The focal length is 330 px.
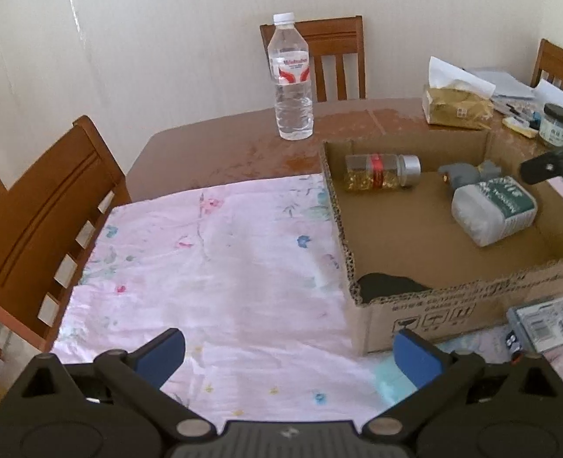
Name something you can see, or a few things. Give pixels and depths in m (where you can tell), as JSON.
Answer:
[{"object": "open cardboard box", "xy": [459, 307], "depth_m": 0.209}, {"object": "grey toy animal", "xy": [468, 172], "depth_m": 0.329}, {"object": "gold tissue pack", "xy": [457, 107], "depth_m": 0.499}, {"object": "water bottle", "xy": [292, 78]}, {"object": "silver lid", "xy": [410, 170], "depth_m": 0.358}, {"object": "packet", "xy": [549, 322], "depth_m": 0.192}]

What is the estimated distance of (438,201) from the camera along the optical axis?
36.0 cm

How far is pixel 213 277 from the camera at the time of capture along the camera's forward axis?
1.094ft

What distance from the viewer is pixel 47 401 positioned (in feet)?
0.179

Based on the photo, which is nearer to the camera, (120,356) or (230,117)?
(120,356)

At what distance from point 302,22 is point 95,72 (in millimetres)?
862

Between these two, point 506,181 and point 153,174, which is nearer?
point 506,181

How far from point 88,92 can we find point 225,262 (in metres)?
1.297

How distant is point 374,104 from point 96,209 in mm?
590

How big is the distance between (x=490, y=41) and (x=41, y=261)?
1705 millimetres

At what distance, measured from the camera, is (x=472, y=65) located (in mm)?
1145

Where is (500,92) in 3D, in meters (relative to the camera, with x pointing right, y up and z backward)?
(0.808, 0.530, -0.939)

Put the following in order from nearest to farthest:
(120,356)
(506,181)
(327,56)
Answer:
(120,356), (506,181), (327,56)

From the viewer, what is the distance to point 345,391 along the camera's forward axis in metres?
0.228

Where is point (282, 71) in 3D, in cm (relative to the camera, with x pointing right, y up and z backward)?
(0.1, 24.5, -46.6)

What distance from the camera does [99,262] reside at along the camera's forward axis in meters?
0.380

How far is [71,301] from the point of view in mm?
336

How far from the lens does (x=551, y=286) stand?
0.202 meters
